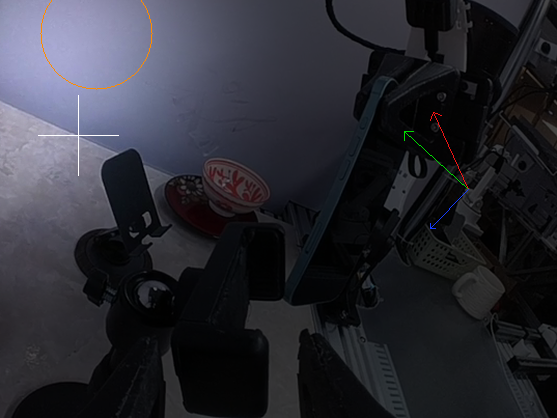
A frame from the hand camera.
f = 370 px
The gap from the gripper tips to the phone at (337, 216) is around 12.2 cm.
